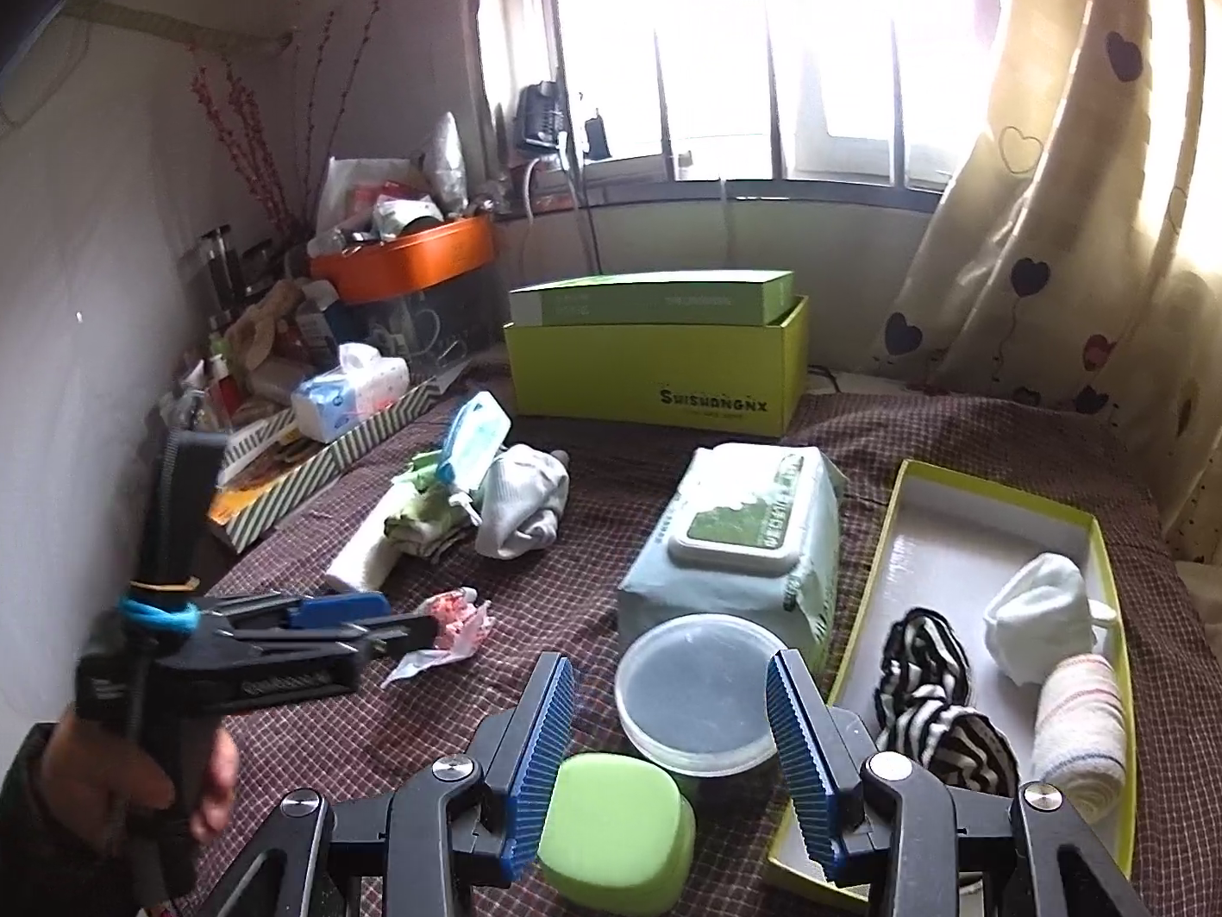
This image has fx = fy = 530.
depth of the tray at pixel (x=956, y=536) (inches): 12.6
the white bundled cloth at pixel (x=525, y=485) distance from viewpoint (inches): 13.5
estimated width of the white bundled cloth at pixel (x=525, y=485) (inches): 2.2
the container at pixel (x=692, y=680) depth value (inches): 7.7
